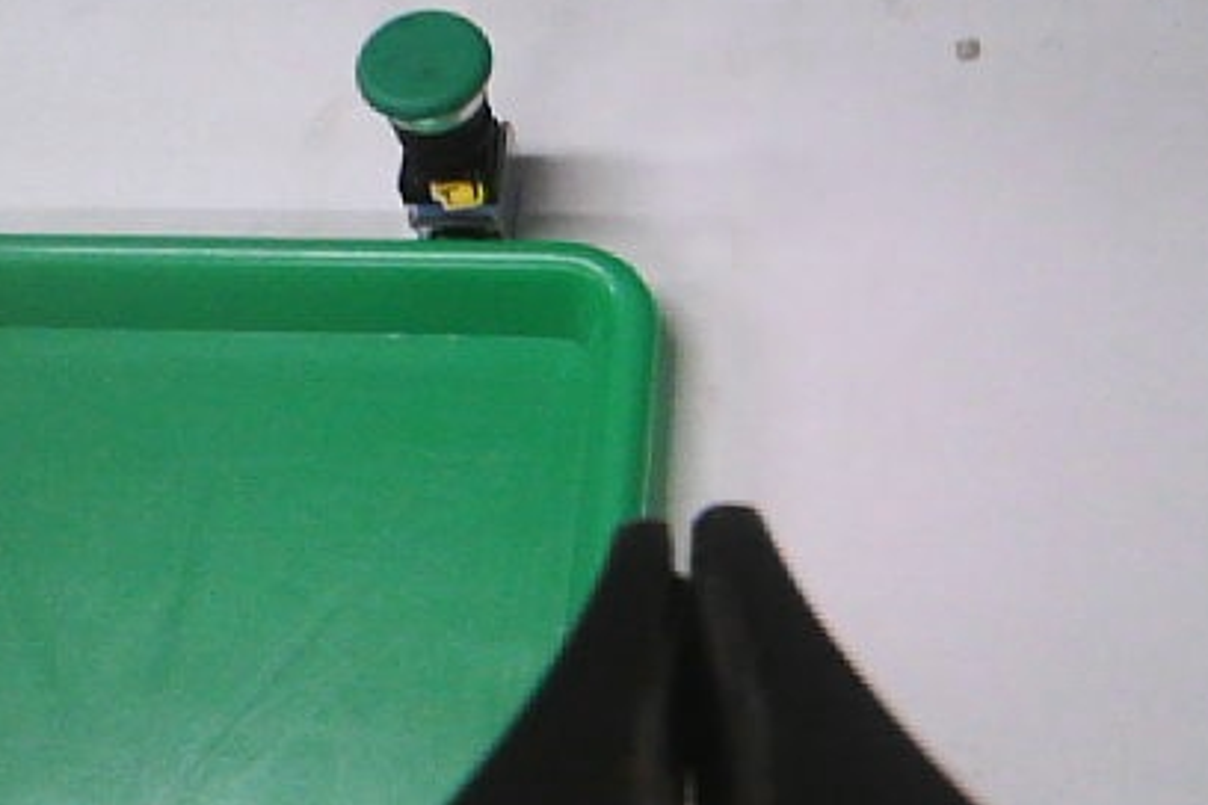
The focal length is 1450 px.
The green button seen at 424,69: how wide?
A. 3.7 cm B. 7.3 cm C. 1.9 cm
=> A
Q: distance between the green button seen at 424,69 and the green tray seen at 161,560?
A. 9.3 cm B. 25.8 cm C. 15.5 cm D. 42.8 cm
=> C
